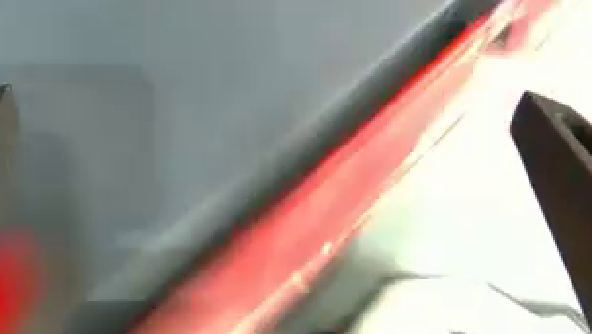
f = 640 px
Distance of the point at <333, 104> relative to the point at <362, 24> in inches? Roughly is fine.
1in
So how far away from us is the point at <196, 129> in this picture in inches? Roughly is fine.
7in
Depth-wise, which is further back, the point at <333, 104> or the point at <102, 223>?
the point at <333, 104>
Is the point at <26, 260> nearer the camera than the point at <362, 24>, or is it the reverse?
the point at <26, 260>
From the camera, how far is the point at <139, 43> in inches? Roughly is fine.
7in
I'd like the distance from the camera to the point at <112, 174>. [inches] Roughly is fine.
7in
